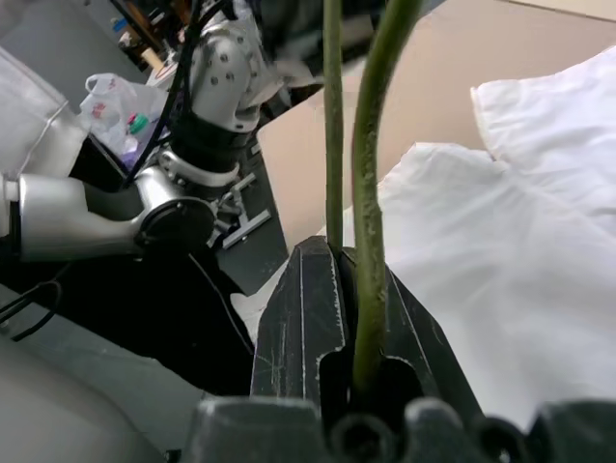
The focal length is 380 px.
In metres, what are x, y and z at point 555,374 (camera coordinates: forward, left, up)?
(0.206, -0.134, -0.077)

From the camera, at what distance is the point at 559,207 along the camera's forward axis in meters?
0.263

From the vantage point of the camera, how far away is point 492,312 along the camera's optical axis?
24.5 centimetres

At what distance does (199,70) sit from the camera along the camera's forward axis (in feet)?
0.861

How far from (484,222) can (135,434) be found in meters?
0.288

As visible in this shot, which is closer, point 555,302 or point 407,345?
point 407,345

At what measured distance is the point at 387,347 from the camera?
0.060 metres

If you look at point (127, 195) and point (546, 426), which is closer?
point (546, 426)

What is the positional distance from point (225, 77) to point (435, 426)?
255 mm

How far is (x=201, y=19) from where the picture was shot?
0.249 metres

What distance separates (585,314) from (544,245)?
53 millimetres

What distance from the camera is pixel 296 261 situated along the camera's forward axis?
0.076 meters

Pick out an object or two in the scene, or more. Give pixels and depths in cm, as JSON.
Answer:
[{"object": "cloth", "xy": [539, 259], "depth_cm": 25.0}]

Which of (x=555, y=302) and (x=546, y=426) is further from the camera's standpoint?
(x=555, y=302)

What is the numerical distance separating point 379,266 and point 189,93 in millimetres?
254

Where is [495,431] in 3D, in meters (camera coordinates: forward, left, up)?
(0.050, -0.025, -0.026)

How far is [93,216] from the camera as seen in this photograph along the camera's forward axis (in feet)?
0.967

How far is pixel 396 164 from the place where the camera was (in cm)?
39.4
